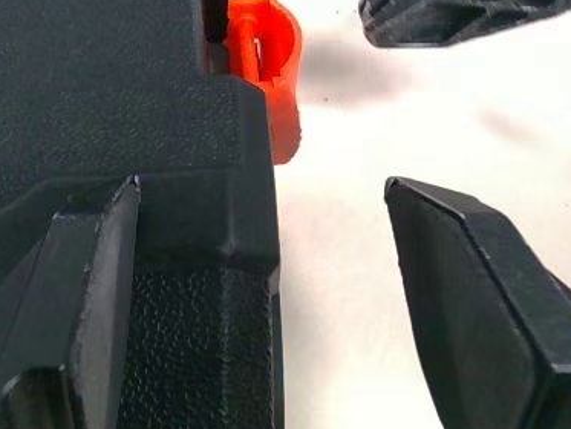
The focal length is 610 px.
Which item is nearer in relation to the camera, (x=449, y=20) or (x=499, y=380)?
(x=499, y=380)

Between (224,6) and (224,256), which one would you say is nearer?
(224,256)

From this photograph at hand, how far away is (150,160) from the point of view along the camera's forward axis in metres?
0.103

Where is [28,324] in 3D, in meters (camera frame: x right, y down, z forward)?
(-0.027, 0.012, 0.062)

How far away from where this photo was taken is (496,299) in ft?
0.233

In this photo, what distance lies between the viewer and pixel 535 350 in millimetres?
66

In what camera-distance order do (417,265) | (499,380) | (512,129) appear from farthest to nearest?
(512,129) → (417,265) → (499,380)

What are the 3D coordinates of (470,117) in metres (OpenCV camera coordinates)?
(0.057, -0.031, 0.194)

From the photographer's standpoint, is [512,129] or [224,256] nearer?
[224,256]

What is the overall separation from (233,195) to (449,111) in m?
0.112

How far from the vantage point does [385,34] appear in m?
0.141

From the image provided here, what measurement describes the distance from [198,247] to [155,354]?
0.018 metres

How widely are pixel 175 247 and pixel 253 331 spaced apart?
1.9 centimetres

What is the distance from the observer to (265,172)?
106 mm

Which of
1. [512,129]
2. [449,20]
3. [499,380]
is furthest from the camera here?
[512,129]

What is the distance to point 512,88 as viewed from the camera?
7.92 inches

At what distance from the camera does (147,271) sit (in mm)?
99

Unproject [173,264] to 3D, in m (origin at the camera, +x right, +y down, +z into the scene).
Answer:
(-0.019, 0.008, 0.100)

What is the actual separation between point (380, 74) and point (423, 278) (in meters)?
0.119

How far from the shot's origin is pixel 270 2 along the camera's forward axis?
122 millimetres

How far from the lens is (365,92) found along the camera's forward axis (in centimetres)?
19.3

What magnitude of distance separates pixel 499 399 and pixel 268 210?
0.047 meters

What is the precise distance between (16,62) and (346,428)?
0.107 metres
